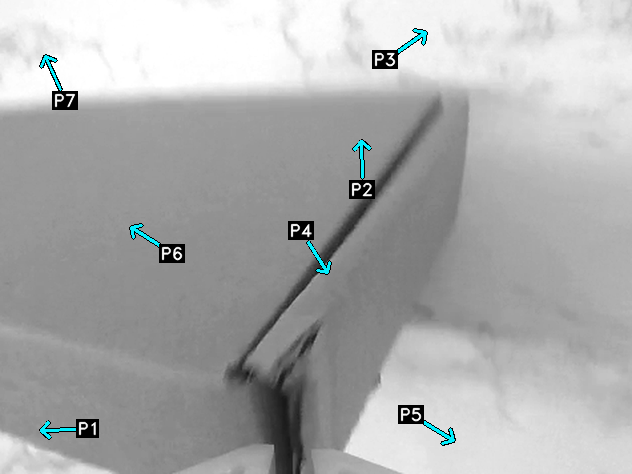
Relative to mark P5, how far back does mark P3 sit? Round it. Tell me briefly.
5 cm more distance.
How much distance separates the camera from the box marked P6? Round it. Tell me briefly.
Close to 14 cm.
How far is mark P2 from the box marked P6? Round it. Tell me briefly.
About 7 cm apart.
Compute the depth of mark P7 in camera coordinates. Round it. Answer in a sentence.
That's 37 cm.
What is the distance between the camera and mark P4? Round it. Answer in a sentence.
It's 11 cm away.
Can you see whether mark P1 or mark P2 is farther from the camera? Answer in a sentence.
Mark P2 is more distant.
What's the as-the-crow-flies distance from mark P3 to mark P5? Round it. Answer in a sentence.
It comes to 19 cm.
